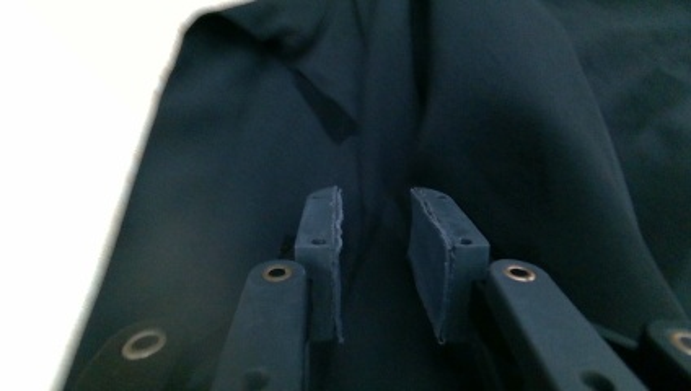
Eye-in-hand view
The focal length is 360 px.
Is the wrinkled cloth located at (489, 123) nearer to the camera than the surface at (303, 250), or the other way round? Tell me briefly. The surface at (303, 250) sits closer.
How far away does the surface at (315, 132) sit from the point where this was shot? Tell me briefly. It's 15.3 cm away.
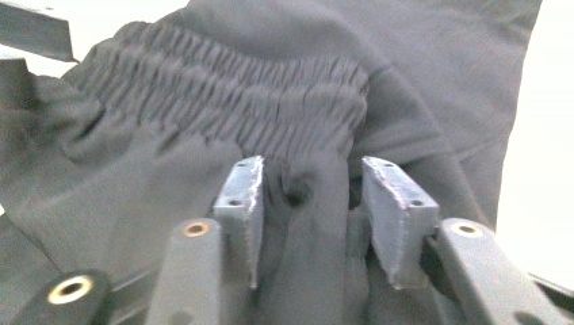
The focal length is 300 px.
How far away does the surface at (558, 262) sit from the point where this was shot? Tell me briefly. It's 13.7 cm away.
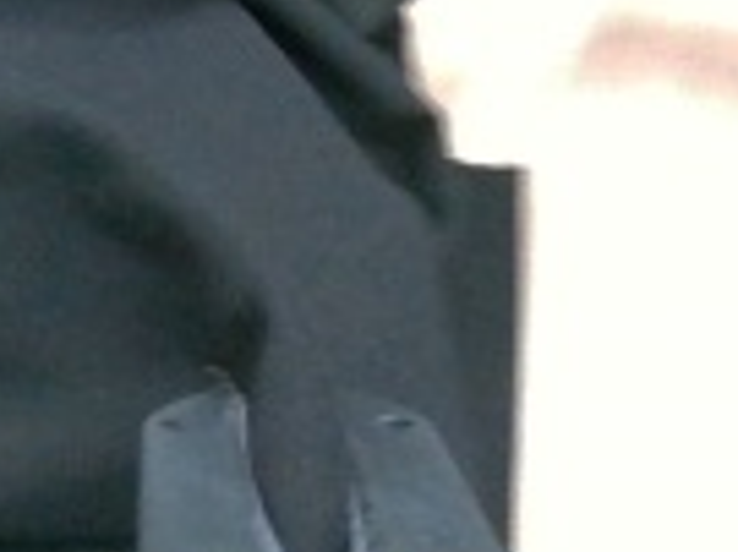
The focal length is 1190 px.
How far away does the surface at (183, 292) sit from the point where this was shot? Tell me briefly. It's 17.6 cm away.
